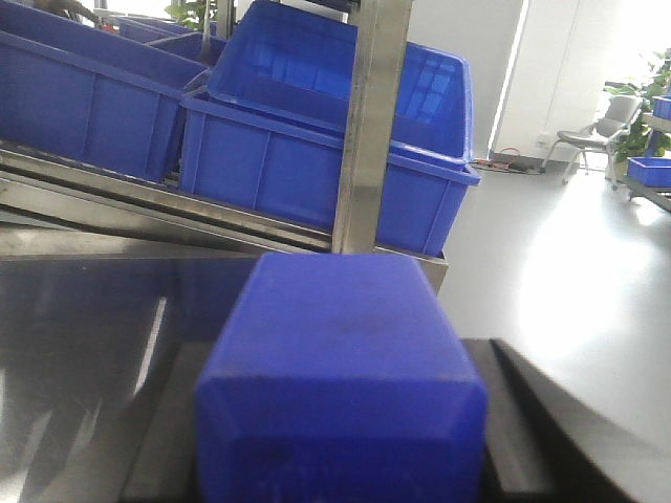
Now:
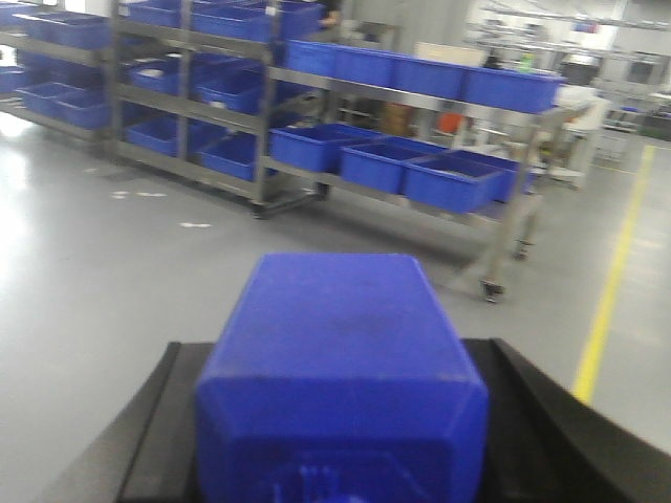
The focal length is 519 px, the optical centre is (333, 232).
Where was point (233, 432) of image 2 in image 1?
on the gripper
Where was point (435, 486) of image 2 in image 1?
on the gripper
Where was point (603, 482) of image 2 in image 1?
on the gripper
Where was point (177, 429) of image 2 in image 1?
on the gripper
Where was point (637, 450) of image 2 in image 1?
on the gripper
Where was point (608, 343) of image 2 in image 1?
[659, 362]
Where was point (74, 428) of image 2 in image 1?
hidden
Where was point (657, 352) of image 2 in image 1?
out of view
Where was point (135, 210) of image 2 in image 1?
hidden
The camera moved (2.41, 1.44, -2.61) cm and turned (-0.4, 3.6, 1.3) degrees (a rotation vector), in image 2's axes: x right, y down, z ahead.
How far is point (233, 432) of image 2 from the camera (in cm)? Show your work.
In image 1: it moves with the camera, so can't triangulate
Depth ~ 6.8 cm
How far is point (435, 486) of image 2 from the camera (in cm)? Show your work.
In image 1: it moves with the camera, so can't triangulate
Depth ~ 6.9 cm
